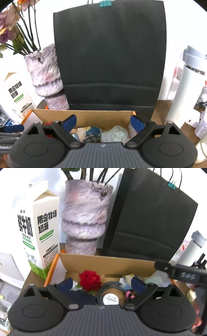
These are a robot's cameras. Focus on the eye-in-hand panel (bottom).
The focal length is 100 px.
<question>How distant is the spot at pixel (182, 255) from the round white tin at (110, 299)?</question>
<answer>~12.6 in</answer>
<question>Is it the round white tin at (110, 299) or the cardboard box at (107, 263) that's farther from the camera?</question>
<answer>the cardboard box</answer>
<question>what is distance of the spot at pixel (182, 255) to the camera</question>
<answer>~11.2 in</answer>
<question>Between the spot at pixel (47, 270) and the cardboard box at (107, 263), how far is it?</question>
<answer>~6.0 in</answer>
<question>Please compute the straight-line distance between the spot at pixel (52, 193) and the spot at pixel (133, 268).</question>
<answer>~10.8 in</answer>
<question>Which lies at a shorter distance from the camera: the spot at pixel (133, 268) or the spot at pixel (47, 270)?</question>
<answer>the spot at pixel (47, 270)</answer>
